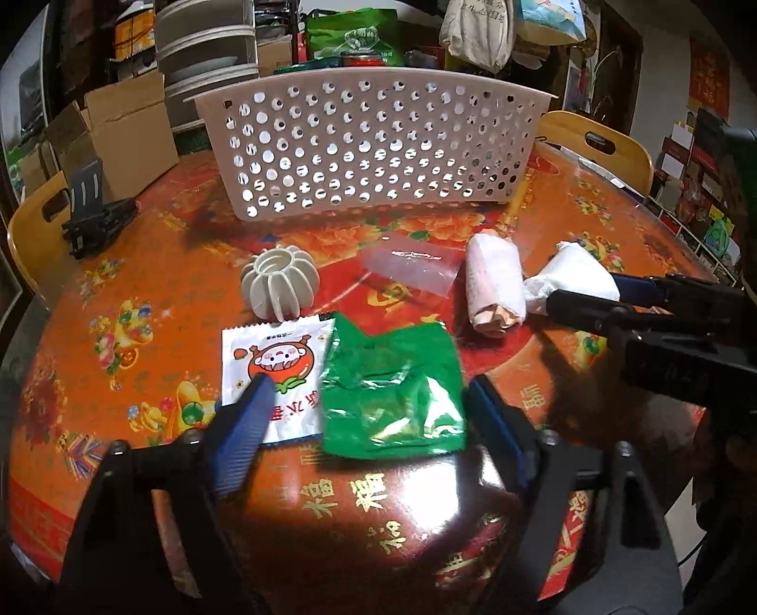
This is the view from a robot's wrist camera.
(1) Find the distance between the white perforated basket and the camera. Round it. Reply in plain English.
Solution: The white perforated basket is at a depth of 8 in.
(2) Please compare the green foil packet at [388, 393] and the white cartoon packet at [275, 364] and say which is nearer to the camera. Reply in plain English.
Solution: Between the green foil packet at [388, 393] and the white cartoon packet at [275, 364], the one that comes first in depth is the green foil packet.
(3) How far away does the ribbed white ball sit from the point where this was shot? Round it. Reply in plain English.
Solution: The depth at the ribbed white ball is 6 in.
